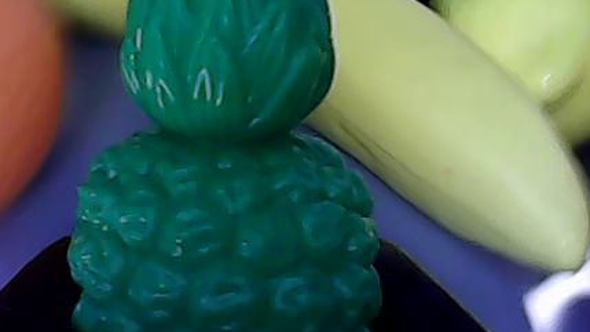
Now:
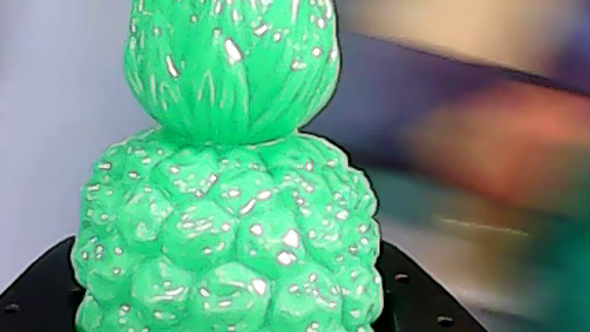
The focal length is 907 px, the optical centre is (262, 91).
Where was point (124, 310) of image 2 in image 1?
moved
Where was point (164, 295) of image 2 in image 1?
moved
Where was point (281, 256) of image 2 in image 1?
moved
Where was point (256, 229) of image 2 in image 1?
moved
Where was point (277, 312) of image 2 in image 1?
moved
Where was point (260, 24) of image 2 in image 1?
moved
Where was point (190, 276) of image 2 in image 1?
moved
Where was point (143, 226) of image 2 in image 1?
moved
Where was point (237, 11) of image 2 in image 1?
moved
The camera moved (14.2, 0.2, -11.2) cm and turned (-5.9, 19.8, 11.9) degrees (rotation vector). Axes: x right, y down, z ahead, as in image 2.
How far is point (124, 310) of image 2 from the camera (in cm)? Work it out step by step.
Same point in image 1: it moved, so can't triangulate
Depth ≈ 10.7 cm
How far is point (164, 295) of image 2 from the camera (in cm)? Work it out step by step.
Same point in image 1: it moved, so can't triangulate
Depth ≈ 10.2 cm
